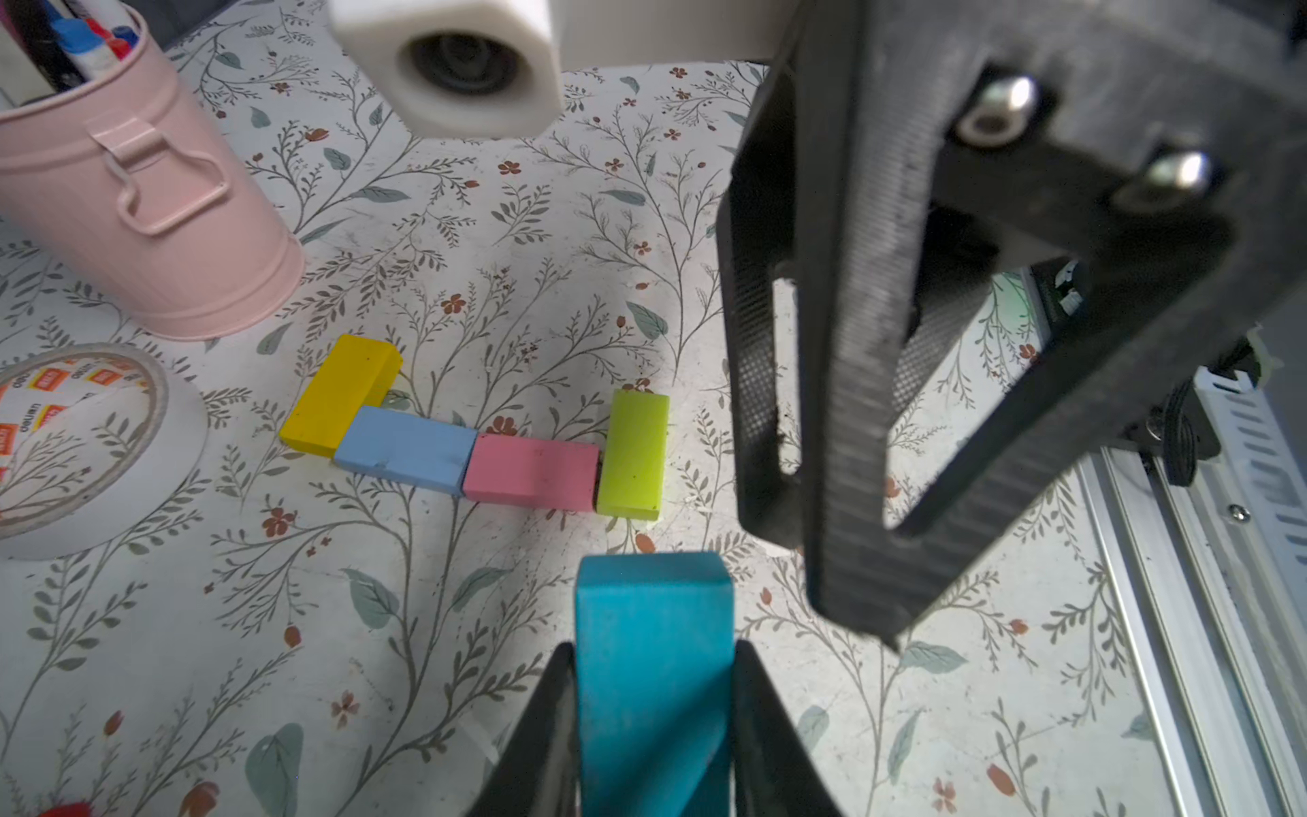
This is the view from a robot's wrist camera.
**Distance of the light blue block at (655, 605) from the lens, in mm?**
83 mm.

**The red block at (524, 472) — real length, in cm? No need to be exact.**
6 cm.

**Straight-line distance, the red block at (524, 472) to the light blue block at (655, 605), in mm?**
149 mm.

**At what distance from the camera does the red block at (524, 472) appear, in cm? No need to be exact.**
22 cm.

